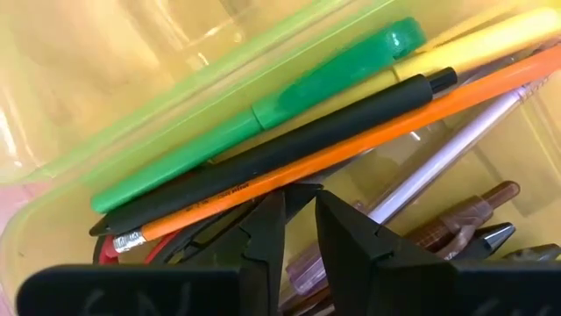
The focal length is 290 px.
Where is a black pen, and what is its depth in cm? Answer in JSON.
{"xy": [406, 96], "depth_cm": 9.1}
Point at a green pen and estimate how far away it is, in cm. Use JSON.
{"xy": [374, 53], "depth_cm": 9.4}
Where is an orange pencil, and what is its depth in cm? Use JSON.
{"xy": [530, 69], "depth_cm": 9.1}
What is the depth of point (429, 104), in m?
0.094
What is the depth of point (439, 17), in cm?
10.1
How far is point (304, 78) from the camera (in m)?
0.099
